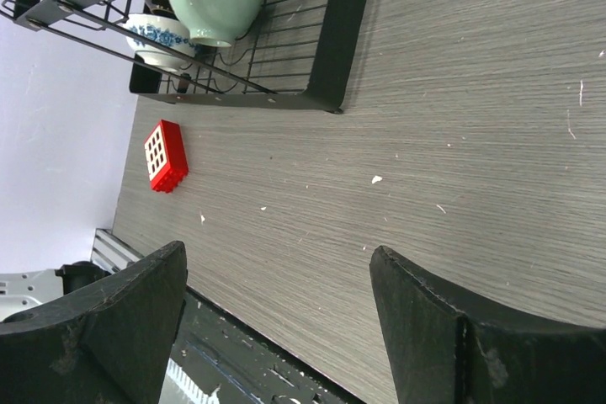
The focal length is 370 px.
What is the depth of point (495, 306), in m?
0.083
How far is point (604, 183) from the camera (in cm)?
21.7
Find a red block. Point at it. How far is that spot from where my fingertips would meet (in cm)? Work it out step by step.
Where the fingertips would meet: pixel (277, 250), depth ~ 14.9 cm
Red block: pixel (167, 162), depth ~ 54.5 cm
Forward = object depth - fingertip depth = 54.5 - 14.9 = 39.6 cm
Right of the fingertips ~ -17.4 cm
Down from the fingertips ~ -8.5 cm
Total distance = sqrt(forward**2 + right**2 + down**2) = sqrt(39.6**2 + (-17.4)**2 + (-8.5)**2) = 44.1 cm
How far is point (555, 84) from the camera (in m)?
0.240
